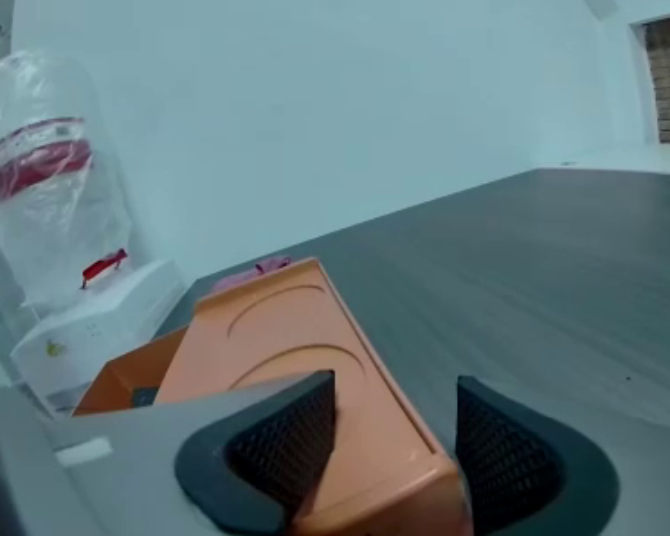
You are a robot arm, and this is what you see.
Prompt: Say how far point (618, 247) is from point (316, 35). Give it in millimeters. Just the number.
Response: 760

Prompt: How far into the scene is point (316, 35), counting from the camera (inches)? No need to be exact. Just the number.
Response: 22

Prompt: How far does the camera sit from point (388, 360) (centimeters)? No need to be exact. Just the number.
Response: 22

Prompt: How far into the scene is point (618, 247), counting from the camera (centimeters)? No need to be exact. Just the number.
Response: 21

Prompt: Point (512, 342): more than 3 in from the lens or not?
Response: yes

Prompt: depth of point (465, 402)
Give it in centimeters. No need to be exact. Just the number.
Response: 8

